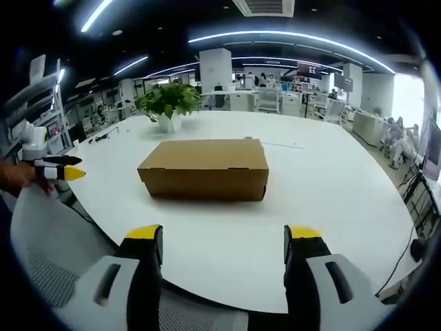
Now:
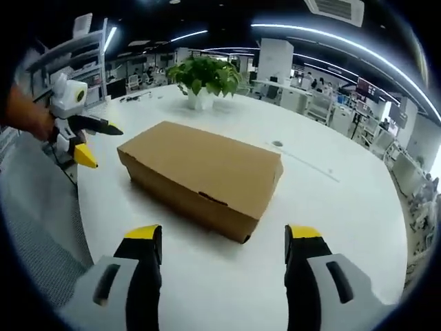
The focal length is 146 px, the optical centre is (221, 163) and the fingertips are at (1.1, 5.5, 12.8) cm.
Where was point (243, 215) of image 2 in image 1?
[261, 170]
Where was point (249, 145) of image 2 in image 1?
[234, 139]
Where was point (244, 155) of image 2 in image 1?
[238, 145]
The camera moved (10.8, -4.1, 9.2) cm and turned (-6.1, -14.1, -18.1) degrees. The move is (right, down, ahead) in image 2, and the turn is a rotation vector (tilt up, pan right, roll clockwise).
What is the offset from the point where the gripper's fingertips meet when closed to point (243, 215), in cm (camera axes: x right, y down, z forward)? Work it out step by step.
In image 1: (261, 170)
Lens distortion: small
With the camera's turn undone = (261, 170) rotated by (6.1, 14.1, 18.1) degrees = (300, 174)
Parallax in x = 300 - 243 = 57 px
Pixels from centre = 300 - 221 = 79 px
Depth = (focal length * move right - pixels from centre * move ahead) / parallax = (146 * 10.8 - 79 * 9.2) / 57 = (1576.8 - 726.8) / 57 = 850 / 57 = 14.9 cm
Right of the camera: about 2.5 cm
Down from the camera: about 5.7 cm
From the fingertips = (right, down, depth) - fingertips = (2.5, 5.7, 14.9) - (1.1, 5.5, 12.8) = (1.4, 0.2, 2.1) cm
Between the fingers? no
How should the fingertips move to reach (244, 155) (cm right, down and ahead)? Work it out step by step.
In image 1: (238, 145)
Lens distortion: small
With the camera's turn undone = (238, 145) rotated by (6.1, 14.1, 18.1) degrees = (284, 140)
Parallax in x = 284 - 244 = 40 px
Pixels from centre = 284 - 221 = 63 px
Depth = (focal length * move right - pixels from centre * move ahead) / parallax = (146 * 10.8 - 63 * 9.2) / 40 = (1576.8 - 579.6) / 40 = 997.2 / 40 = 24.9 cm
Right of the camera: about 4.1 cm
Down from the camera: about -1.3 cm
From the fingertips = (right, down, depth) - fingertips = (4.1, -1.3, 24.9) - (1.1, 5.5, 12.8) = (3.0, -6.8, 12.1) cm
Between the fingers? no
